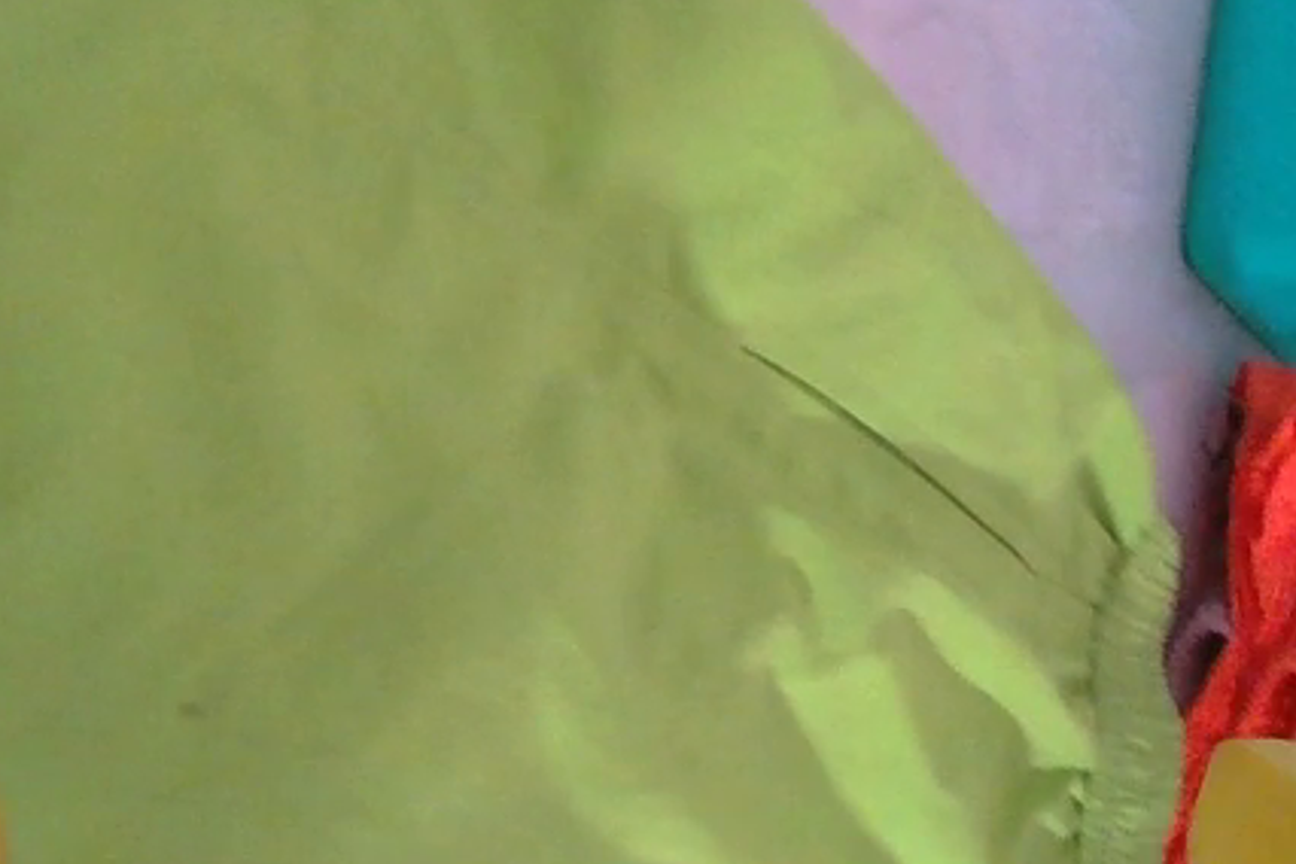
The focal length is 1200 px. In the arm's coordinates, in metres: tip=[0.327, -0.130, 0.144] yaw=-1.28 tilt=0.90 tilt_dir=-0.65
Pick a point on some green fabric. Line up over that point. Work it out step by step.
Green fabric: at (314, 342)
Where the gripper would land: (38, 614)
Offset right in the image ≈ 0.047 m
Offset up in the image ≈ 0.040 m
Image right, in the arm's axes = (cos(yaw), sin(yaw)) = (cos(-1.28), sin(-1.28)) = (0.287, -0.958)
Image up, in the arm's axes = (-sin(yaw), cos(yaw)) = (0.958, 0.287)
Move = offset right * image right + offset up * image up = 0.047 * (0.287, -0.958) + 0.040 * (0.958, 0.287) = (0.052, -0.034) m
New position = tip + move = (0.327, -0.130) + (0.052, -0.034) = (0.379, -0.164) m
Distance to move = sqrt(0.052^2 + (-0.034)^2) = 0.062 m
Lined up to begin with (within 0.02 m)? 0.062 >= 0.02, so no
